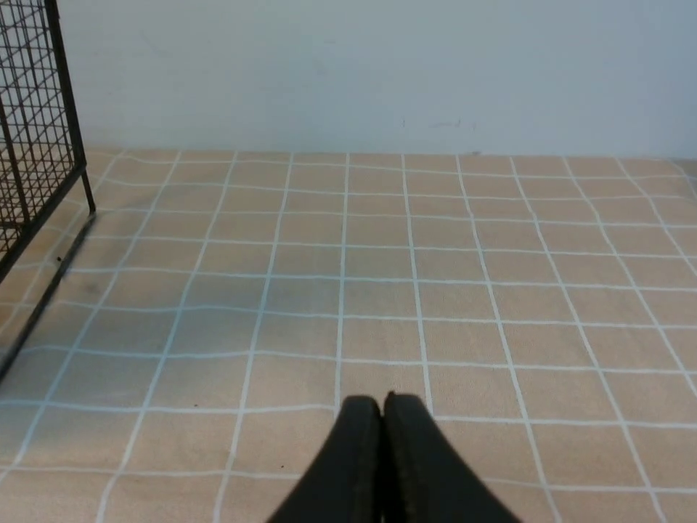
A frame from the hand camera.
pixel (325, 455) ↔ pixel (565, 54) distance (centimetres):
50.3
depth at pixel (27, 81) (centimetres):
52.0
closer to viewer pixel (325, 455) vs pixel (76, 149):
pixel (325, 455)
